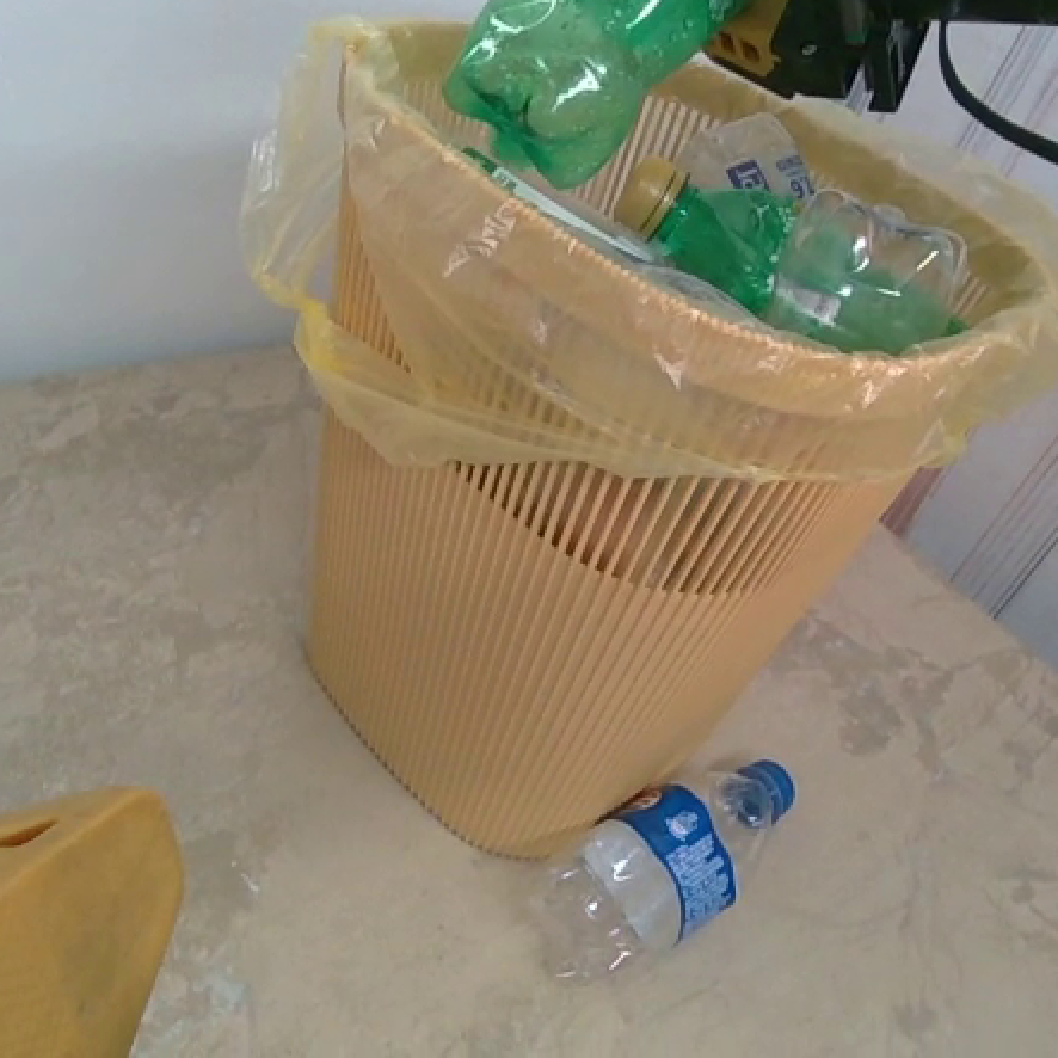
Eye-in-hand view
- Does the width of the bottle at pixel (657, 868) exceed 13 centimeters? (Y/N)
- N
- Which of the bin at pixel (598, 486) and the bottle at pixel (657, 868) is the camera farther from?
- the bottle
